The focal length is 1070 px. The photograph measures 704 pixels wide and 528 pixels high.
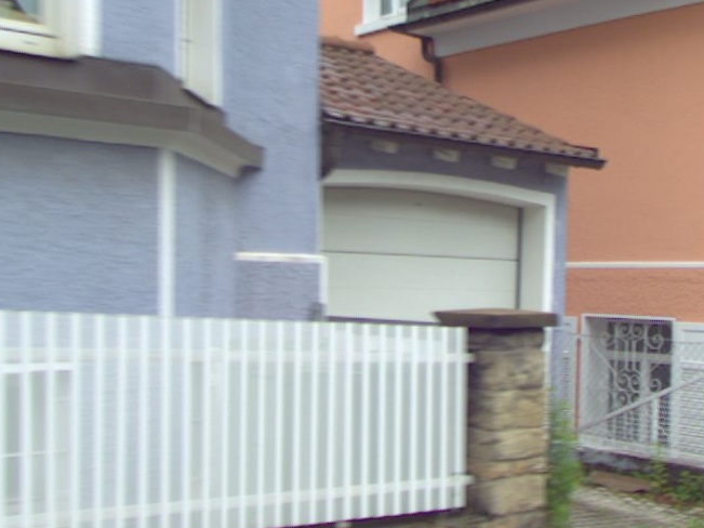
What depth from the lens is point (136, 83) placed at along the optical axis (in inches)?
203

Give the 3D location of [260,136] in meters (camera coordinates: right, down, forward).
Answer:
(-0.58, -0.76, 6.84)

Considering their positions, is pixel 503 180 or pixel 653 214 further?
pixel 653 214

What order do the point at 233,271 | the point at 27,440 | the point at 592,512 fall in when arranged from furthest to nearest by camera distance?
the point at 592,512
the point at 233,271
the point at 27,440

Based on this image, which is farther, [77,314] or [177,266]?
[177,266]

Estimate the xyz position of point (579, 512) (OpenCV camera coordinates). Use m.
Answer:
(1.54, 1.62, 7.19)

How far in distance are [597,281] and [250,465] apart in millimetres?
8167

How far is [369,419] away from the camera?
16.4ft

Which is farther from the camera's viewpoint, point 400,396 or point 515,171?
point 515,171

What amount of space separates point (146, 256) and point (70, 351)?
1.88 feet

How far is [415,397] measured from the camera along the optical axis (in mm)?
5230

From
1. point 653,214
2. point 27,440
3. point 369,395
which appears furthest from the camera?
point 653,214

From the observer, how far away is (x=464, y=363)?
542cm

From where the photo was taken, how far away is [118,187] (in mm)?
5048

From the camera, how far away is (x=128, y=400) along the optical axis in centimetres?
424

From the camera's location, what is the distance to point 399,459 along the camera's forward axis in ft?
16.9

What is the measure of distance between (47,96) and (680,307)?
28.5 ft

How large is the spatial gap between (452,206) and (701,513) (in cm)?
297

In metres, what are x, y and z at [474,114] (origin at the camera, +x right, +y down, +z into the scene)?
(1.03, -1.20, 9.13)

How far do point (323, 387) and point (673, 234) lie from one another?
792 cm

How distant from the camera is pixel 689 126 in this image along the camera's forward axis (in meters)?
11.8

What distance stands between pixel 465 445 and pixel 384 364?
731mm

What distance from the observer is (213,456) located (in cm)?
448
